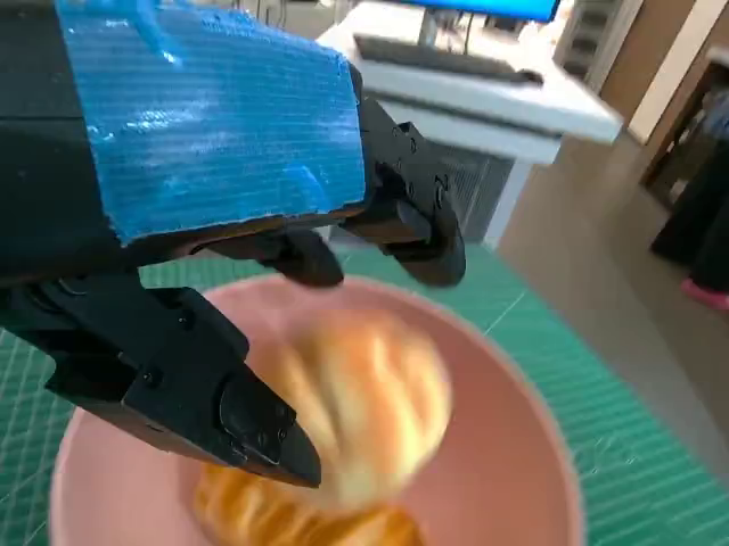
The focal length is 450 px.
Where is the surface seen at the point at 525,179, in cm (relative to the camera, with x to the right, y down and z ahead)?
(44.5, -26.6, 122.0)

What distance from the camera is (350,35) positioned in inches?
40.68

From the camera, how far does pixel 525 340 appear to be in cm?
39.0

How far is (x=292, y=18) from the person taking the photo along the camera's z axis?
203.4 centimetres

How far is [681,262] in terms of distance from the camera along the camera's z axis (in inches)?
72.69

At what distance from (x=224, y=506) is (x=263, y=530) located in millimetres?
19

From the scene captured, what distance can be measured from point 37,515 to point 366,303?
0.642 feet

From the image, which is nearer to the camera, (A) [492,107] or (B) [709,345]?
(A) [492,107]

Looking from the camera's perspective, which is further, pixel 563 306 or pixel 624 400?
pixel 563 306

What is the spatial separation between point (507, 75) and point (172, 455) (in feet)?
3.49

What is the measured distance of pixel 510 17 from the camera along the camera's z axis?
100.4 centimetres

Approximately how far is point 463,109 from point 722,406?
1.09 metres

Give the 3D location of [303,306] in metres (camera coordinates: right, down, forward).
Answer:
(-0.034, 0.018, 0.257)

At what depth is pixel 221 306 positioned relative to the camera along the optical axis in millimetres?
232

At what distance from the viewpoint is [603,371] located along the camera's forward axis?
37.5 cm

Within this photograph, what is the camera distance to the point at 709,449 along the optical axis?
42.94 inches

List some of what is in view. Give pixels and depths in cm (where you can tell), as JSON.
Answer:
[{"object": "roll", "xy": [366, 397]}, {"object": "bowl", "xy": [524, 456], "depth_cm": 20.1}]

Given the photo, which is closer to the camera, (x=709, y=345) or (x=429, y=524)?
(x=429, y=524)
